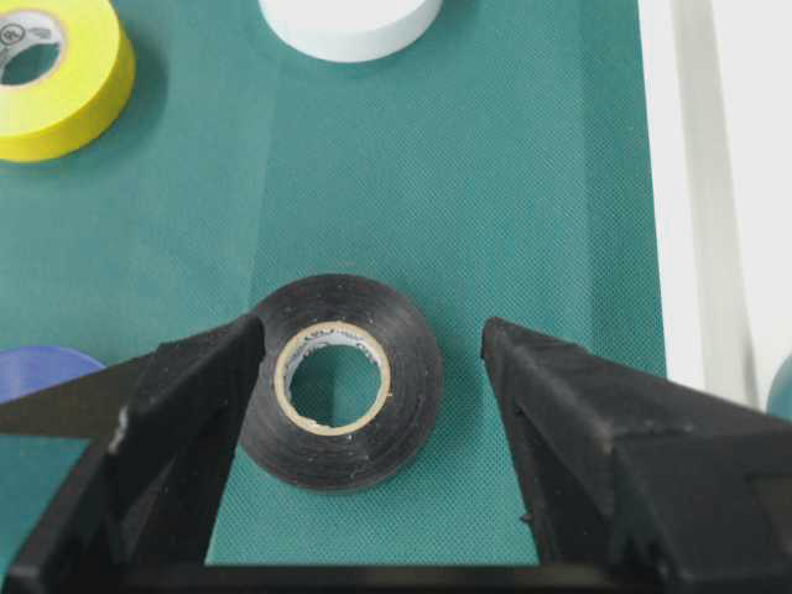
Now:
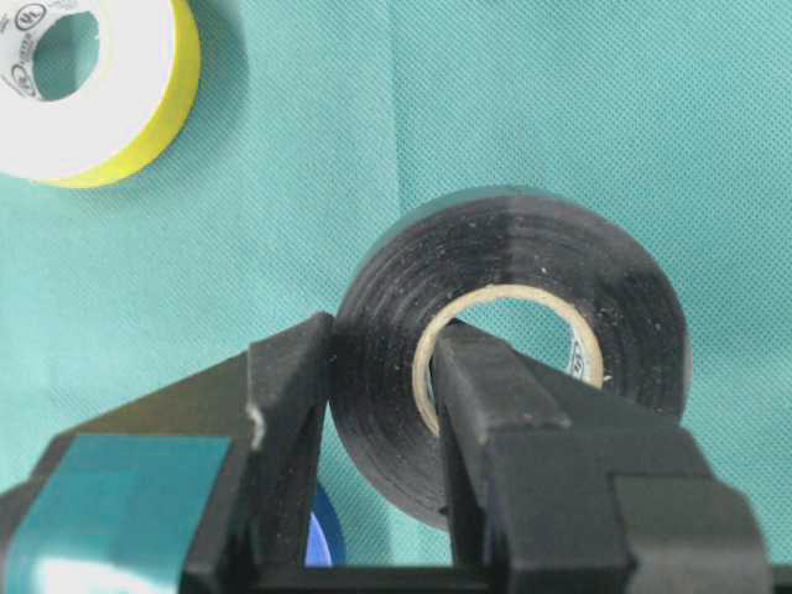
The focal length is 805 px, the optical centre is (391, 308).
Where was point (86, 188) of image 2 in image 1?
[17, 161]
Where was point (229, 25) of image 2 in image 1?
[160, 68]
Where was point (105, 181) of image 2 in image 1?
[35, 155]
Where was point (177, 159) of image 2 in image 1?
[96, 150]
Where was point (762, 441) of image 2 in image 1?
hidden
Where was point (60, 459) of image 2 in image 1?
on the gripper
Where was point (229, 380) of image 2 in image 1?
on the gripper
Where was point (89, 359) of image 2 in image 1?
out of view
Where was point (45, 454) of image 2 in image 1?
on the gripper
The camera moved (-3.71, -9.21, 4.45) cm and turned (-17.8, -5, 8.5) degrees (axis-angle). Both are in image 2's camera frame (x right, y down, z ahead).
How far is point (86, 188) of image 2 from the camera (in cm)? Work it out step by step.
In image 1: (17, 161)
Lens distortion: small
With the camera's turn undone = (17, 161) rotated by (17.8, 5, -8.5) degrees = (29, -51)
Parallax in y = -51 - 188 = -239 px
Pixels from centre = -51 - 308 = -359 px
Depth = (focal length * move down - pixels from centre * move ahead) / parallax = (805 * (-9.21) - (-359) * 4.45) / (-239) = (-7414.05 - (-1597.55)) / (-239) = -5816.5 / (-239) = 24.3 cm
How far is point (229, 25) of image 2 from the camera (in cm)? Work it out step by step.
In image 1: (160, 68)
Lens distortion: small
With the camera's turn undone = (160, 68) rotated by (17.8, 5, -8.5) degrees = (149, -192)
Parallax in y = -192 - 25 = -217 px
Pixels from centre = -192 - 308 = -500 px
Depth = (focal length * move down - pixels from centre * move ahead) / parallax = (805 * (-9.21) - (-500) * 4.45) / (-217) = (-7414.05 - (-2225)) / (-217) = -5189.05 / (-217) = 23.9 cm
